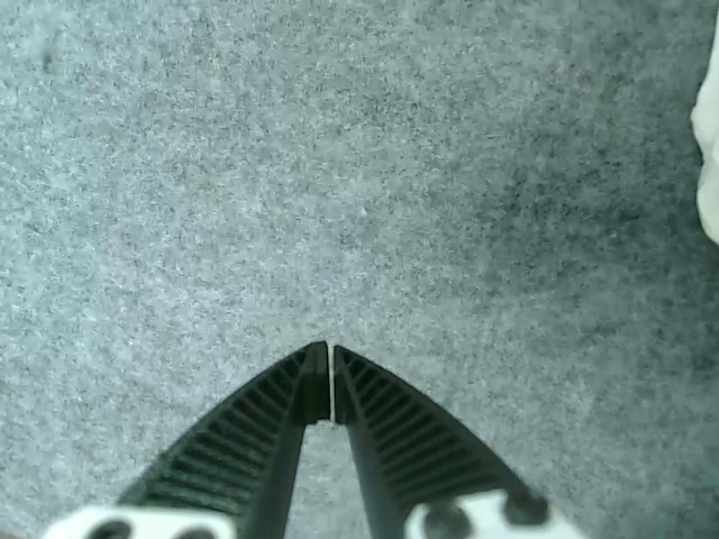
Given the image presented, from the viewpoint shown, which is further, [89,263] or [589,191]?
[89,263]

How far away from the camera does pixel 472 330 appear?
0.699ft

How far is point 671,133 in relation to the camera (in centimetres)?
19.3

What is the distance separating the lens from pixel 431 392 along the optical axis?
218 millimetres

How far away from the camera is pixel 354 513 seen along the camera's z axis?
0.751 feet

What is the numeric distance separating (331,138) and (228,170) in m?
0.048

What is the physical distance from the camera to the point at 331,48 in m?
0.212

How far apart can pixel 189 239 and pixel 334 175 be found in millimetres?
73

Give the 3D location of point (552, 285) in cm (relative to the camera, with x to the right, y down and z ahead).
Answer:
(7.9, 0.6, 20.6)

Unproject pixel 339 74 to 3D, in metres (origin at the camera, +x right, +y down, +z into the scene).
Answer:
(-0.008, -0.082, 0.212)

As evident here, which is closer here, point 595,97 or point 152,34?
point 595,97

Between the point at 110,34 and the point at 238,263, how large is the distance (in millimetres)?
118

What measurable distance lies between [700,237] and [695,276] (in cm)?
1.5

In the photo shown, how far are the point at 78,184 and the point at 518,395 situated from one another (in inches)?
8.64

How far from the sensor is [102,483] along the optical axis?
25.0cm

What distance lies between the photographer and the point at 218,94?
0.222 meters

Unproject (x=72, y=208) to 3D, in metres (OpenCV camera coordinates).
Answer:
(-0.134, -0.029, 0.239)

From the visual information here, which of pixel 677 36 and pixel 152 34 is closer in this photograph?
pixel 677 36

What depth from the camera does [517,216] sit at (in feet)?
0.675

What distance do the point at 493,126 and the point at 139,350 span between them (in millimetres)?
188

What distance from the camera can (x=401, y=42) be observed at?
0.207m
